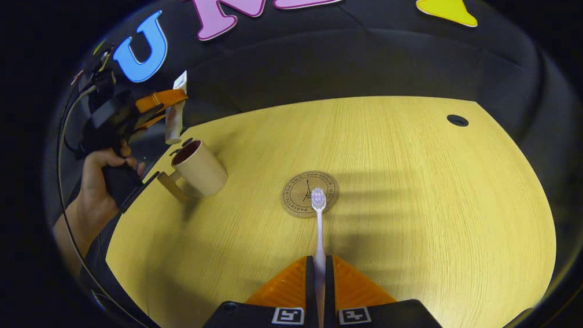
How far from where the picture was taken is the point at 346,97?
0.485 meters

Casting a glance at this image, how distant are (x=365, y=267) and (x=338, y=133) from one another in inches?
11.74

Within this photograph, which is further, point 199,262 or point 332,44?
point 332,44

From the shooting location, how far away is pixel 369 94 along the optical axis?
0.450 meters

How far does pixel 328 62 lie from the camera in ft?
1.276

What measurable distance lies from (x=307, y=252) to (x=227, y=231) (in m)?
0.142

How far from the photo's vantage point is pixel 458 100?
1.168 ft

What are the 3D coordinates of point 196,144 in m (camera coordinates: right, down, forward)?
(-0.190, -0.047, 0.335)

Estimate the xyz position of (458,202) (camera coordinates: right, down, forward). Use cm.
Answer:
(24.2, 5.9, 18.4)

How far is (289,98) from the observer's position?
1.708 feet

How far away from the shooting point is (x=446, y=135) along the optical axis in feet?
0.937

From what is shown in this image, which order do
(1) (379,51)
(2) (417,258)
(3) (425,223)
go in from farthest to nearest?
(1) (379,51), (3) (425,223), (2) (417,258)

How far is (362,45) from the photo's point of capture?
0.325 m

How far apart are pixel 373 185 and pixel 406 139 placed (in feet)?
0.481

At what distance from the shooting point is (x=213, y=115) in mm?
622

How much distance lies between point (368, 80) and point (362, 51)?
97 mm

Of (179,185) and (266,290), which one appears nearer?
(266,290)

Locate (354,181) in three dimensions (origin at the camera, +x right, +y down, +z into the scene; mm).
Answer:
(97, 31, 276)

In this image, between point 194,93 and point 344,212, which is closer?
point 344,212

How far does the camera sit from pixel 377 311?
5.3 cm

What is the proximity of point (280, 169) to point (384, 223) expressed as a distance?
0.699 feet

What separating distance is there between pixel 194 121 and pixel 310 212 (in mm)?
640

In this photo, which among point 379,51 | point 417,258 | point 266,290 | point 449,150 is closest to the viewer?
point 266,290
